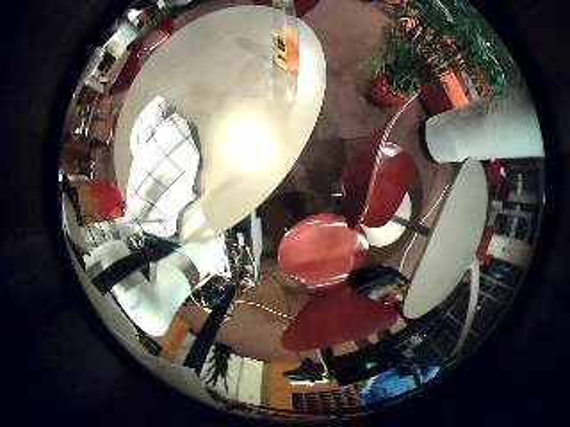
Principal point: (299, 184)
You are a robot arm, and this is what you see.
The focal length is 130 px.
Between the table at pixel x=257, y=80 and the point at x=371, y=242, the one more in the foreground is the table at pixel x=257, y=80.
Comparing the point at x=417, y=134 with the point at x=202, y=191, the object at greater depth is the point at x=417, y=134.
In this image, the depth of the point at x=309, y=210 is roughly 1.07 m.
